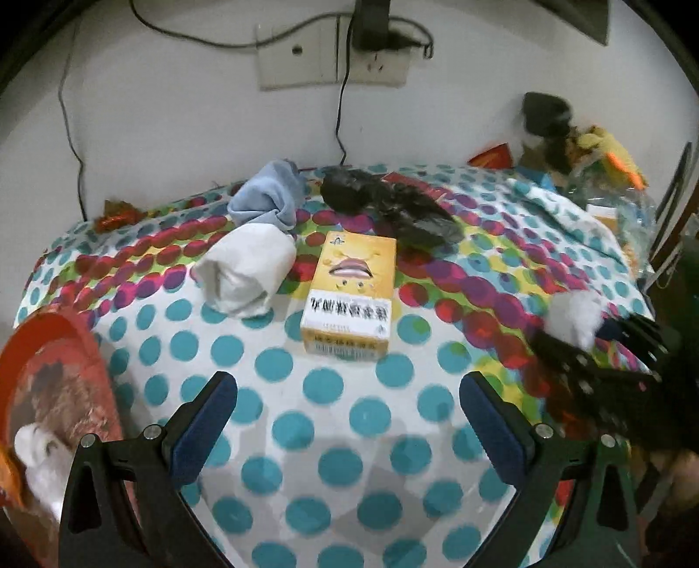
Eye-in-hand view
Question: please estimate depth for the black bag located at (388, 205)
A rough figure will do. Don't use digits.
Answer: Twenty-one centimetres

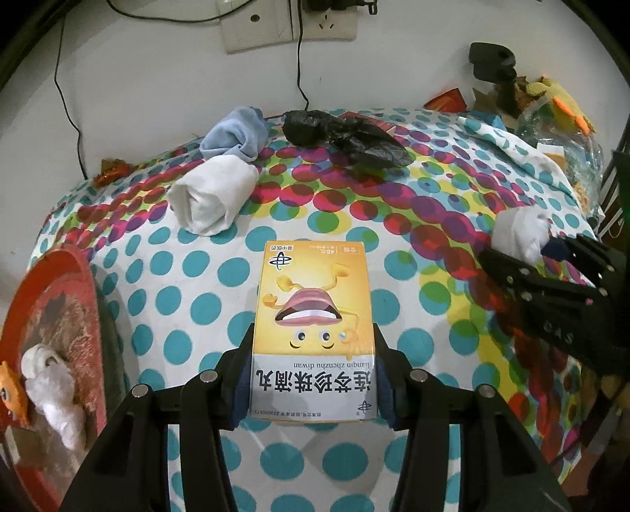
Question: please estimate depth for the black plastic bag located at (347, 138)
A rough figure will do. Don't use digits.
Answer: Twenty centimetres

